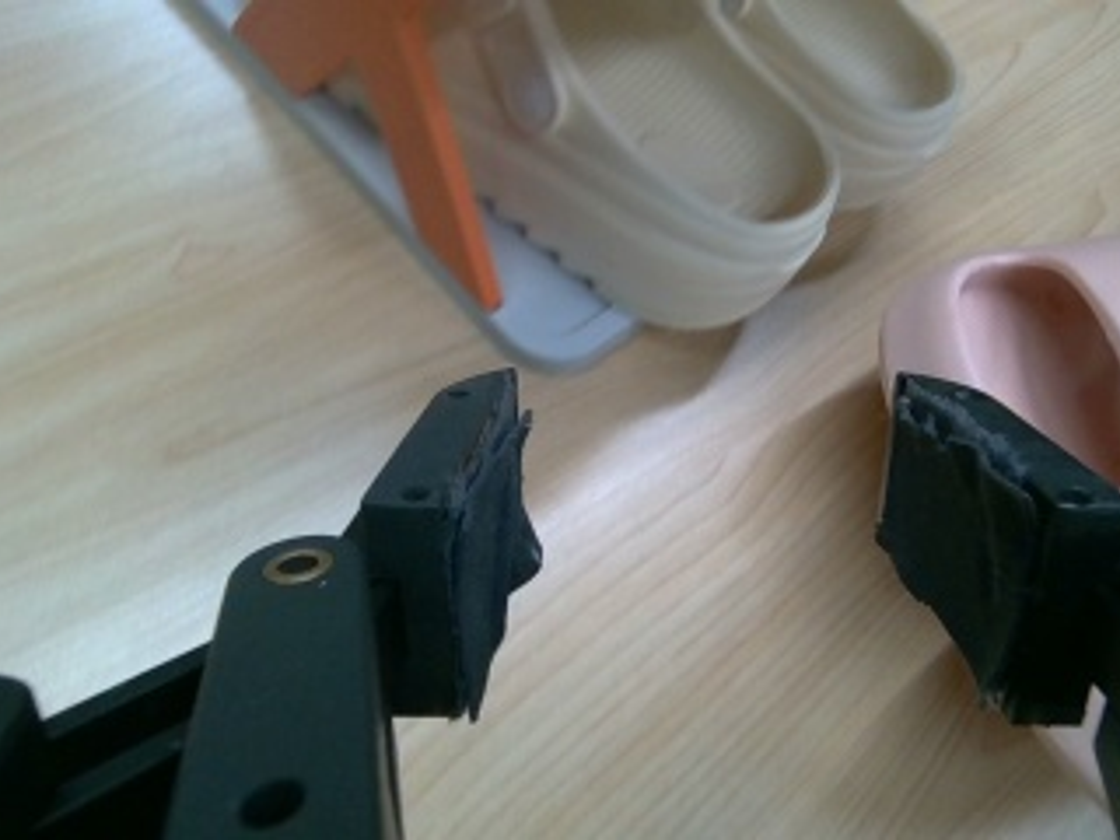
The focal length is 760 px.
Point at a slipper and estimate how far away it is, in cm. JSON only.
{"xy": [621, 201], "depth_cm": 23.5}
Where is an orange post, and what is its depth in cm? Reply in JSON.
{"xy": [313, 40], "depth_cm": 23.5}
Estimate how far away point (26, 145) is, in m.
0.246
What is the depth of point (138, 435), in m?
0.218
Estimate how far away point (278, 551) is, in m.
0.073
